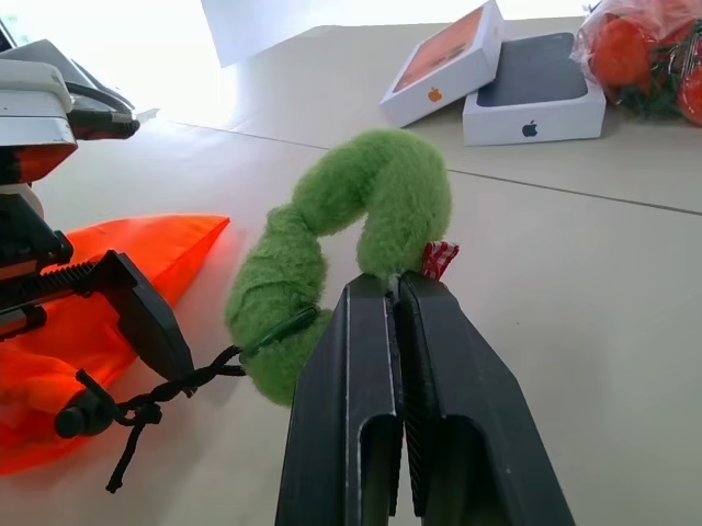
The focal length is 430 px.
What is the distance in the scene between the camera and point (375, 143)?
11.2 cm

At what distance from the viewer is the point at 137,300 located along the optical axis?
0.612 ft

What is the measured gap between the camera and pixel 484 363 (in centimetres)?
6.6

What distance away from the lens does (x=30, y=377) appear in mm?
164

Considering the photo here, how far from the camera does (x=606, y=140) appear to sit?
28.8cm

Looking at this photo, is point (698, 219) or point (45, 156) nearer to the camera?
point (45, 156)

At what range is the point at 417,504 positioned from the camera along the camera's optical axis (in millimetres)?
69

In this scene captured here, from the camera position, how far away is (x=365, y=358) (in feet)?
0.22

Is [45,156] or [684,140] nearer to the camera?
[45,156]

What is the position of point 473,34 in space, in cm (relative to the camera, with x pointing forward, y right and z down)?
(35.8, 10.7, -19.0)

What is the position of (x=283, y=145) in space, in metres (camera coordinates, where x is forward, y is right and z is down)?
(0.417, -0.059, -0.113)

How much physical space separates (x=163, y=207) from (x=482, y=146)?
0.27 m

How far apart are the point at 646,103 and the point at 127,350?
355 mm

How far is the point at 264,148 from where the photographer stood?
421 millimetres

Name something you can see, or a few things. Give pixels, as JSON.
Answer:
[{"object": "green ring", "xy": [328, 240]}]

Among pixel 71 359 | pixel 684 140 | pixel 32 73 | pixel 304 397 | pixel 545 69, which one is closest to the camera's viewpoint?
pixel 304 397

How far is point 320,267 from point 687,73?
29.7 centimetres

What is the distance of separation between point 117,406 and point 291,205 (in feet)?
0.36
